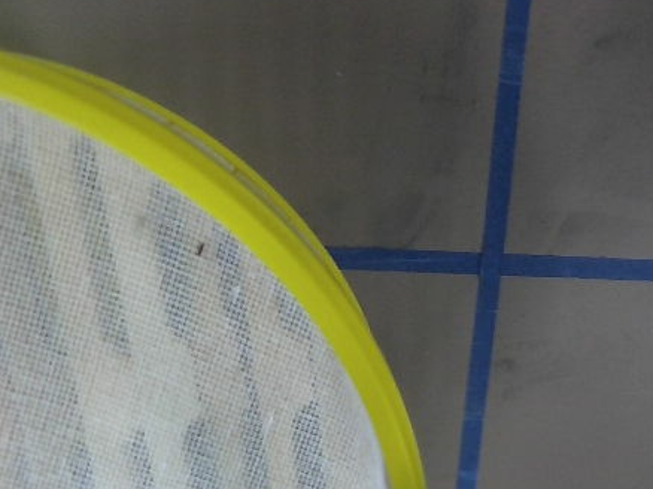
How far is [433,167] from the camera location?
0.942ft

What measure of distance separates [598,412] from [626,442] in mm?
22

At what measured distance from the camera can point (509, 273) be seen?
0.298 metres

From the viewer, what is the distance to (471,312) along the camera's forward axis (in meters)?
0.301

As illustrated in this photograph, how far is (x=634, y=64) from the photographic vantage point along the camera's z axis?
0.282m

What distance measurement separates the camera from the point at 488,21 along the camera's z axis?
27.6 centimetres

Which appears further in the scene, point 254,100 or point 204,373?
point 254,100

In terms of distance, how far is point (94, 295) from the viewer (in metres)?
0.167

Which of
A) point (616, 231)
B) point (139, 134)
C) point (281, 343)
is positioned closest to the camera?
point (139, 134)

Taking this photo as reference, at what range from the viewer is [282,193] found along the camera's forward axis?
286 mm

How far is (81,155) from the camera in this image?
0.513ft

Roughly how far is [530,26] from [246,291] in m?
0.182

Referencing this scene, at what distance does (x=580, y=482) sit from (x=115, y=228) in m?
0.262

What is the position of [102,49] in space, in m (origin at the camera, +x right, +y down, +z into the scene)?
(-0.085, -0.073, 0.272)

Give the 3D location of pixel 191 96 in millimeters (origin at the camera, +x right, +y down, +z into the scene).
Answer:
(-52, -57, 277)

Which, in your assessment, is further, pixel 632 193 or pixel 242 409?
pixel 632 193

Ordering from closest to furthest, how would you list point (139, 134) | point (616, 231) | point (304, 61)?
point (139, 134) < point (304, 61) < point (616, 231)

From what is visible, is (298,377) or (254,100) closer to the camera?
(298,377)

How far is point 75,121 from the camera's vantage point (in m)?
0.122

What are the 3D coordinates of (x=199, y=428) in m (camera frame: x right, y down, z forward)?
(-0.032, 0.046, 0.171)

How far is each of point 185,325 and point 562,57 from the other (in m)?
0.197

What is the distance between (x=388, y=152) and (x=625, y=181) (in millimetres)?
103

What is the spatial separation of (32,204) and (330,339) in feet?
0.260
